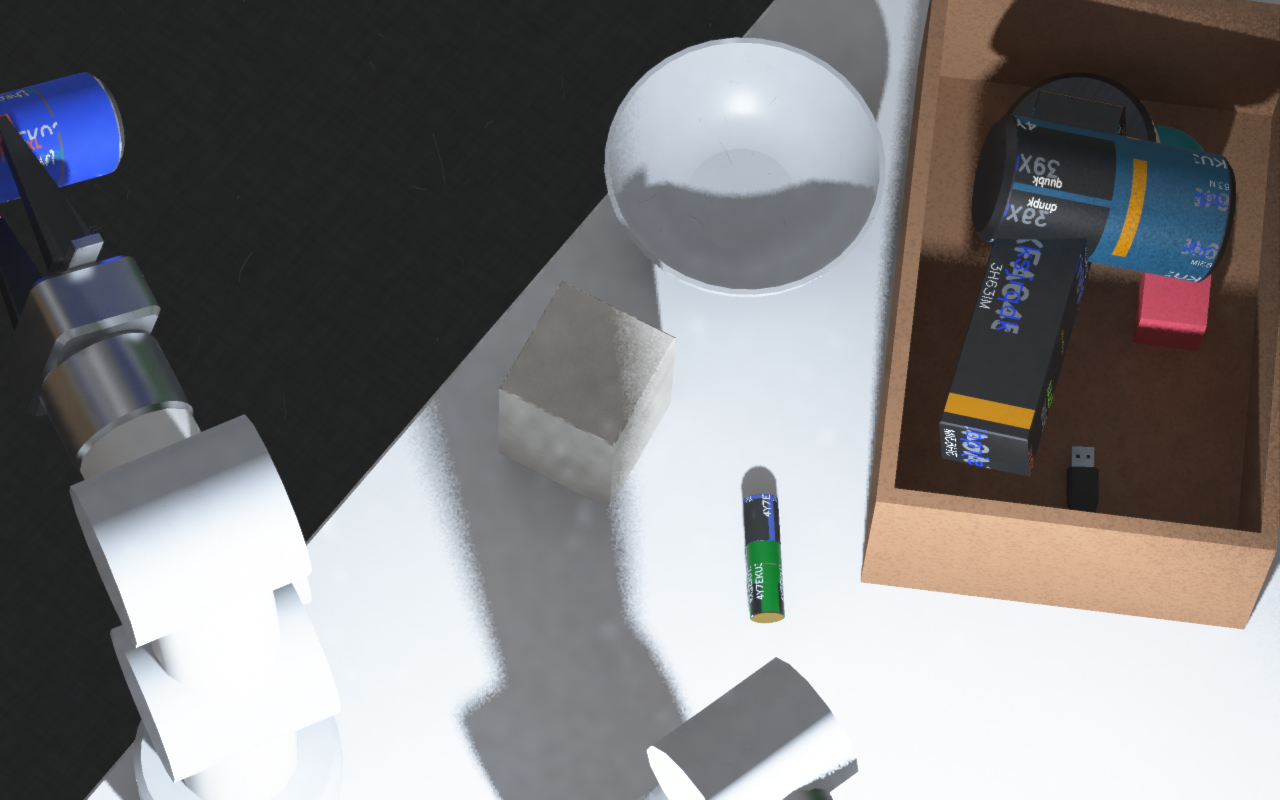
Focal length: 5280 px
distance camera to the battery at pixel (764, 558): 2.7 m
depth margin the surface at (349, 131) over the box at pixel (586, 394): 0.9 m
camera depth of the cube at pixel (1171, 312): 2.8 m
